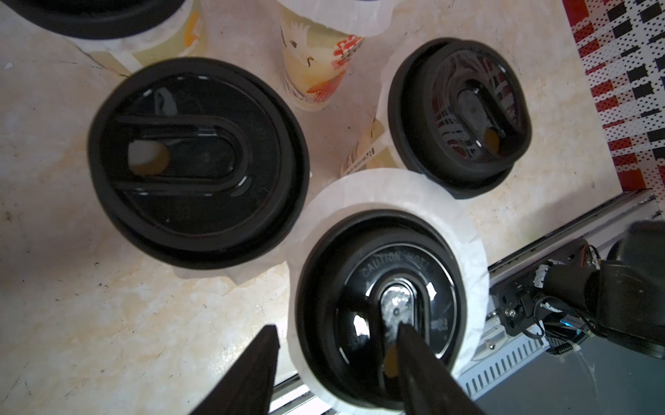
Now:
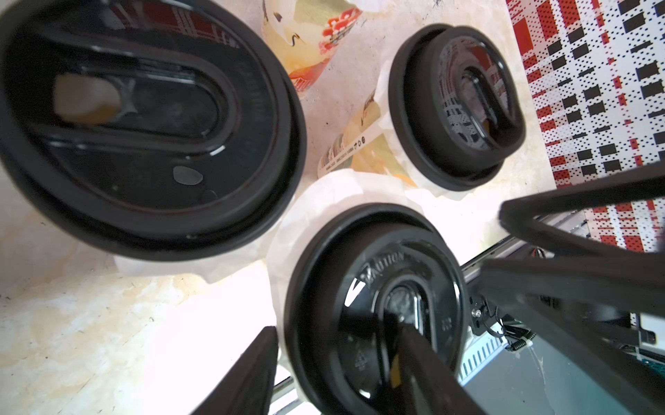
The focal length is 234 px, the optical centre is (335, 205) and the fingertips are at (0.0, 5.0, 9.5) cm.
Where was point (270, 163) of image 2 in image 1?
[276, 192]
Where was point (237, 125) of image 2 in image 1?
[249, 165]
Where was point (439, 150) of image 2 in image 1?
[436, 163]
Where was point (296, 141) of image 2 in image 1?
[300, 168]
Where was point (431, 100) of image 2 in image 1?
[424, 120]
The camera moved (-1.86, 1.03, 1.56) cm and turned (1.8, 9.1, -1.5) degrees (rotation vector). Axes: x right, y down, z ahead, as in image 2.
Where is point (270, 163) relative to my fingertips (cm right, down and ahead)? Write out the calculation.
In image 1: (276, 192)
Lens distortion: small
Without the rotation = (276, 192) rotated by (-1.8, -9.1, 1.5) degrees = (235, 197)
Disparity in x = 235 − 270 = -35 px
Pixels from centre = 235 − 335 = -100 px
Depth = (focal length × move right − pixels from centre × move ahead) ÷ disparity = (234 × (-1.86) − (-100) × 1.56) ÷ (-35) = (-435.24 − (-156)) ÷ (-35) = -279.24 ÷ (-35) = 8.0 cm
Right of the camera = (x − centre x) × depth ÷ focal length = (270 − 335) × 8.0 ÷ 234 = -2.2 cm
Down from the camera = (y − centre y) × depth ÷ focal length = (163 − 205) × 8.0 ÷ 234 = -1.4 cm
Offset = (right, down, depth) − fingertips = (-2.2, -1.4, 8.0) − (0.0, 5.0, 9.5) = (-2.2, -6.4, -1.5) cm
Is that point where the fingertips would close? no
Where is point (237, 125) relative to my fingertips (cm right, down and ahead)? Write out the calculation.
In image 1: (249, 165)
Lens distortion: small
Without the rotation = (249, 165) rotated by (-1.8, -9.1, 1.5) degrees = (205, 167)
Disparity in y = 167 − 125 = 42 px
Pixels from centre = 167 − 205 = -38 px
Depth = (focal length × move down − pixels from centre × move ahead) ÷ disparity = (234 × 1.03 − (-38) × 1.56) ÷ 42 = (241.02 − (-59.28)) ÷ 42 = 300.3 ÷ 42 = 7.2 cm
Right of the camera = (x − centre x) × depth ÷ focal length = (237 − 335) × 7.2 ÷ 234 = -3.0 cm
Down from the camera = (y − centre y) × depth ÷ focal length = (125 − 205) × 7.2 ÷ 234 = -2.5 cm
Offset = (right, down, depth) − fingertips = (-3.0, -2.5, 7.2) − (0.0, 5.0, 9.5) = (-3.0, -7.5, -2.3) cm
Is that point where the fingertips would close? no
